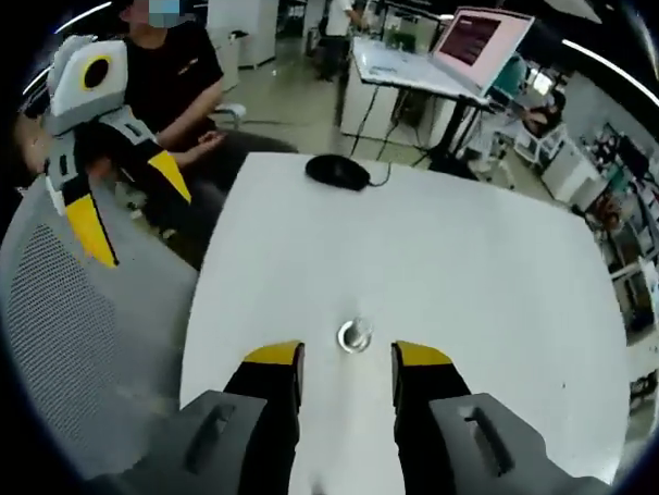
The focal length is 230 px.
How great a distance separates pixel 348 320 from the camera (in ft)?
0.86

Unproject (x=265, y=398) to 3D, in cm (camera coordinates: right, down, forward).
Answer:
(-2.3, 5.2, 6.5)

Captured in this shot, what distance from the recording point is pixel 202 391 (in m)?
0.19

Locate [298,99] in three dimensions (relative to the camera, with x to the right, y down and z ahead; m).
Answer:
(-0.401, -1.817, 2.397)

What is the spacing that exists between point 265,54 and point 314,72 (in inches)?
46.16

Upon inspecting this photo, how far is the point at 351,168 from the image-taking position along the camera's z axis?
374mm

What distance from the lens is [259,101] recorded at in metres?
2.33

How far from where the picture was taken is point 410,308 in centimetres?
27.5

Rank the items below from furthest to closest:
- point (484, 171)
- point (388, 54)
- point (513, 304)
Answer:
1. point (484, 171)
2. point (388, 54)
3. point (513, 304)

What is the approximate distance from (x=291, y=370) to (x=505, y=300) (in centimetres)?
36.6

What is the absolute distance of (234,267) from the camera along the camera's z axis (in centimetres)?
28.7

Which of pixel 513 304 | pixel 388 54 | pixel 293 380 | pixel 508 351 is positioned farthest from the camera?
pixel 388 54

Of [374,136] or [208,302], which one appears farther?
[374,136]

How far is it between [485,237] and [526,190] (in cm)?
257.7

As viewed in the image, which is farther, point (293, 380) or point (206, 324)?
point (206, 324)

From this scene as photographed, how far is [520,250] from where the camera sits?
0.35 meters

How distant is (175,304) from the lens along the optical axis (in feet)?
0.79

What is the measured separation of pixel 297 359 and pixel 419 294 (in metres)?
0.24

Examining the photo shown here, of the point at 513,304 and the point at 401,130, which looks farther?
the point at 401,130

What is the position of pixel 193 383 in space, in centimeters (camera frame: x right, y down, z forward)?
(-16.0, 15.8, 19.7)

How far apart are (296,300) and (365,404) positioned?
0.483 feet

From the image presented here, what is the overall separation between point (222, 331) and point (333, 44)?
152.80 inches

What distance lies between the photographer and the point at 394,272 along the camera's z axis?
0.30m
